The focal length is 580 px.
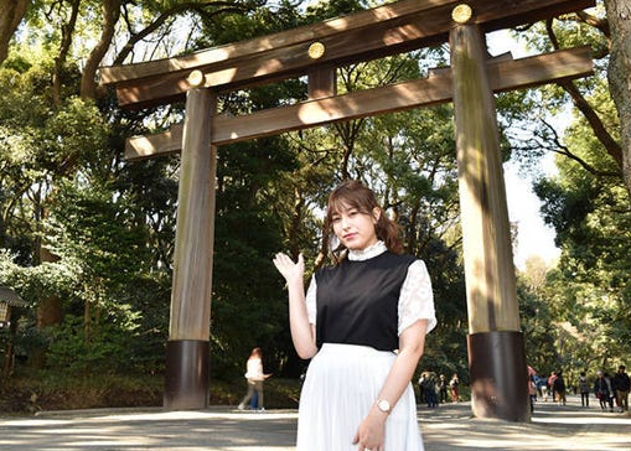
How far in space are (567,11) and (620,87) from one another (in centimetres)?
528

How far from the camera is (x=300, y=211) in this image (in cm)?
2379

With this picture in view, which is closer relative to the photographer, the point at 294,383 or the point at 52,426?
the point at 52,426

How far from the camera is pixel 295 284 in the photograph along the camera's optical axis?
208cm

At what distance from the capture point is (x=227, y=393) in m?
16.5

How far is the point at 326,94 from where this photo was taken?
32.6 ft

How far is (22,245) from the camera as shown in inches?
741

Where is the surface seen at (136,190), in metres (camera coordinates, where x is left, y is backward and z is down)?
(5.60, -18.04, -1.11)

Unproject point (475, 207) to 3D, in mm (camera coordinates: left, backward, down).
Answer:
(-2183, -7879, -247)

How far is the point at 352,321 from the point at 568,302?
37306mm

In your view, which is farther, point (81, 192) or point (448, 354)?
point (448, 354)

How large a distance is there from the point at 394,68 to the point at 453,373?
50.2 ft

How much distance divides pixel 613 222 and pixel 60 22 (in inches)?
754

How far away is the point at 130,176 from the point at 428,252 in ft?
49.8

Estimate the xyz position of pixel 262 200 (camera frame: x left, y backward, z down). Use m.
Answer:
(2.12, -22.87, -1.01)

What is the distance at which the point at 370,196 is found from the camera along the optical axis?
2.16 meters

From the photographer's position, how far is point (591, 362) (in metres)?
41.8

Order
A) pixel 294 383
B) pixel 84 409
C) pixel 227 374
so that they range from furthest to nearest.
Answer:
pixel 294 383
pixel 227 374
pixel 84 409

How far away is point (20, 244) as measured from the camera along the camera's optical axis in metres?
18.8

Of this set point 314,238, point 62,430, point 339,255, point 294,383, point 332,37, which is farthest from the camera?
point 314,238

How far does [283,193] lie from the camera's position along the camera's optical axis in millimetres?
23645

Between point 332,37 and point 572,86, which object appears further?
point 572,86

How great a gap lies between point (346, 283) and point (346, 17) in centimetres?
824
